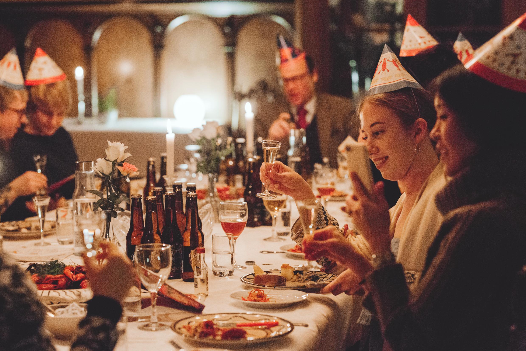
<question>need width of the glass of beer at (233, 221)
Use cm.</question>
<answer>6.8 centimetres.</answer>
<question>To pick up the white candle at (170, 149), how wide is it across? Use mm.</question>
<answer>23 millimetres.</answer>
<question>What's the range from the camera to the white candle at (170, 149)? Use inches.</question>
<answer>105.7 inches.</answer>
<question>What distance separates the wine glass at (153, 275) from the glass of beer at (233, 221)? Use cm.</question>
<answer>51.0 centimetres.</answer>
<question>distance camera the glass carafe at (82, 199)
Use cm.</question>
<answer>237.8 centimetres.</answer>
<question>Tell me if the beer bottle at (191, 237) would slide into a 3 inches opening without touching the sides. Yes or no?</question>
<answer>Yes.</answer>
